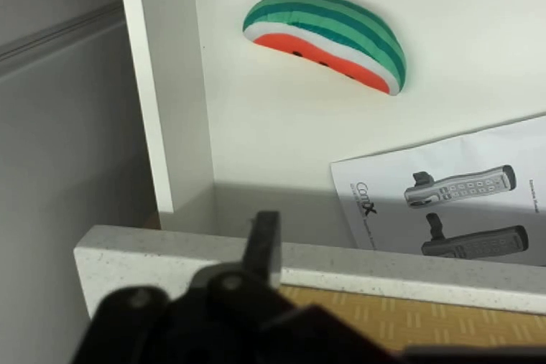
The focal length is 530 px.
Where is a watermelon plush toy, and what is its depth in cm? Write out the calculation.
Pixel: (311, 25)
Edges: (255, 4), (404, 61)
Apparent size = √((404 - 255)² + (61 - 4)²) = 160 px
Real size ≈ 12.6 cm
Distance from the camera = focal length × real size / apparent size = 530 × 12.6 / 160 = 41.7 cm
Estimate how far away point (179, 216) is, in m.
0.44
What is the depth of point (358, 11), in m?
0.41
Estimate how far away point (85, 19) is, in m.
0.51
